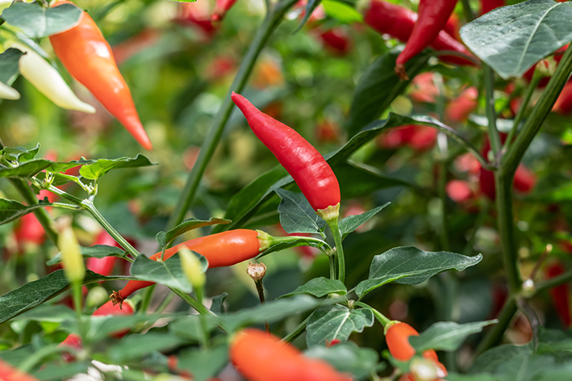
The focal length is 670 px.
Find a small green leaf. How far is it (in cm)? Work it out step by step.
Pixel: (411, 267)
Edges: (357, 285), (480, 254)
Size in pixels = √((480 − 357)² + (285 − 254)²) = 127 px
Real size ≈ 4.2 cm
Distance = focal length × real size / size in pixels = 670 × 4.2 / 127 = 22.2 cm
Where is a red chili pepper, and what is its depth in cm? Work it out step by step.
Pixel: (210, 250)
Edges: (112, 297), (257, 236)
Size in pixels = √((257 − 112)² + (297 − 236)²) = 157 px
Real size ≈ 5.4 cm
Distance = focal length × real size / size in pixels = 670 × 5.4 / 157 = 23.0 cm
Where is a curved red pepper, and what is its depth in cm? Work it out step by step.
Pixel: (295, 157)
Edges: (235, 94), (337, 207)
Size in pixels = √((337 − 235)² + (207 − 94)²) = 152 px
Real size ≈ 5.4 cm
Distance = focal length × real size / size in pixels = 670 × 5.4 / 152 = 23.8 cm
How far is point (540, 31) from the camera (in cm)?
20.9
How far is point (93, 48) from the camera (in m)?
0.262
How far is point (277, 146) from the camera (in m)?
0.240
